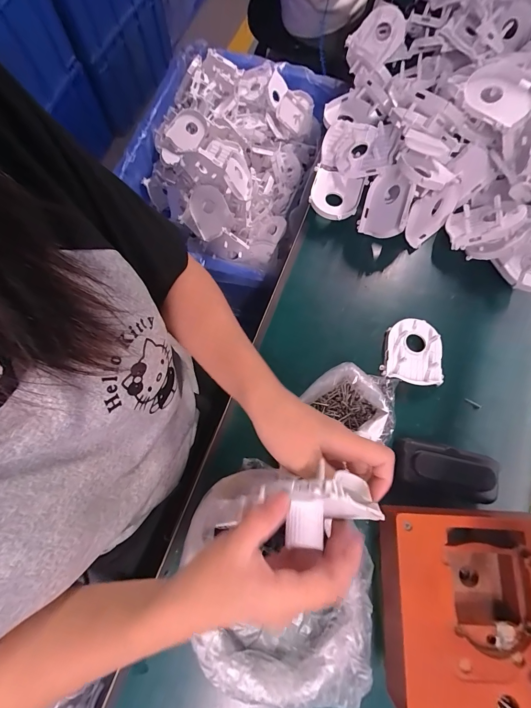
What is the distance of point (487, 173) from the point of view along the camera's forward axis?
16.23 inches

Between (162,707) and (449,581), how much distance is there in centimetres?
27.9

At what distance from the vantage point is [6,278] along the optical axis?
0.165 metres

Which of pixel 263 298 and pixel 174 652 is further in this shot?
pixel 263 298

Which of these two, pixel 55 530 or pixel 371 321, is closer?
pixel 55 530

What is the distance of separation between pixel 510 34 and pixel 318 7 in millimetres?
547

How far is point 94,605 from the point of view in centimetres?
25.3

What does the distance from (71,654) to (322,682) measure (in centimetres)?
20.5

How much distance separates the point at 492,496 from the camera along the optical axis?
331 millimetres

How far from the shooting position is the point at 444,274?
1.411 ft

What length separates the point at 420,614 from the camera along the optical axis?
0.258m

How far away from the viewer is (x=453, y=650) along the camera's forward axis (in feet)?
0.819

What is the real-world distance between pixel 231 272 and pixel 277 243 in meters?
0.108

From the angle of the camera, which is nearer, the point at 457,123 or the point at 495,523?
the point at 495,523

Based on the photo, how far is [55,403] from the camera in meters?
0.216

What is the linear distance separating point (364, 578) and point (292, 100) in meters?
0.842

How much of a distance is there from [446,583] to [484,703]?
7.8 centimetres

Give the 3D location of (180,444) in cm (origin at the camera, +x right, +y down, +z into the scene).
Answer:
(-9.9, 10.5, 37.2)

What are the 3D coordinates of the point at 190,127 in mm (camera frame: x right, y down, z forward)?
(-154, -465, 656)

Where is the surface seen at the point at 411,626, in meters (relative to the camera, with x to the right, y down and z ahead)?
(0.116, 0.218, 0.256)

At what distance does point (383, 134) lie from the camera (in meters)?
0.404

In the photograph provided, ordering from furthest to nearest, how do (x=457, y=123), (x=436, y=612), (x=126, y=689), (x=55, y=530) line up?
1. (x=457, y=123)
2. (x=126, y=689)
3. (x=436, y=612)
4. (x=55, y=530)

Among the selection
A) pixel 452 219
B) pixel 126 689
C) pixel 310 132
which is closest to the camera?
pixel 126 689
